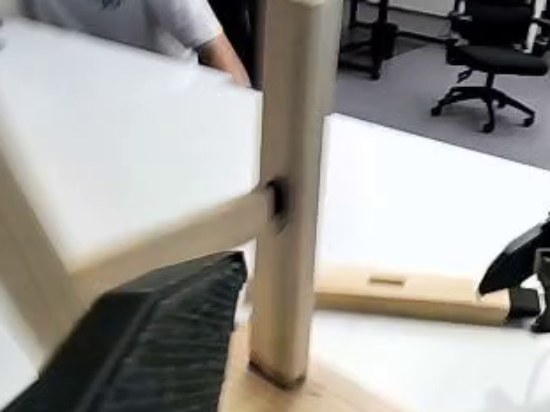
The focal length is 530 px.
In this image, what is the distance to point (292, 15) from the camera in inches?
10.22

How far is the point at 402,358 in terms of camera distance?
1.253 ft

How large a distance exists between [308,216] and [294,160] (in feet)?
0.11

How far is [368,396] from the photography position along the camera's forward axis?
31.9 cm

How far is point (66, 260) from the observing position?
8.11 inches

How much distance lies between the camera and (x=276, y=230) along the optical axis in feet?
0.96

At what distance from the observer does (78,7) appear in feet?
3.99

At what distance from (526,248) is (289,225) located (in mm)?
154

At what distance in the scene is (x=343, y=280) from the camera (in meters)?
0.43

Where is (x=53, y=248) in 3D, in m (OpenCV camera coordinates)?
(-0.073, 0.015, 0.199)

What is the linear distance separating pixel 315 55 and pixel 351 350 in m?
0.22

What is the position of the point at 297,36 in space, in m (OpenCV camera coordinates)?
(0.012, -0.080, 0.260)

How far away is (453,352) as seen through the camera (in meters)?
0.39

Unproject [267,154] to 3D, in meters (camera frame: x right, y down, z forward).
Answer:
(-0.003, -0.027, 0.292)

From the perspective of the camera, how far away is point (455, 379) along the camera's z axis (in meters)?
0.36
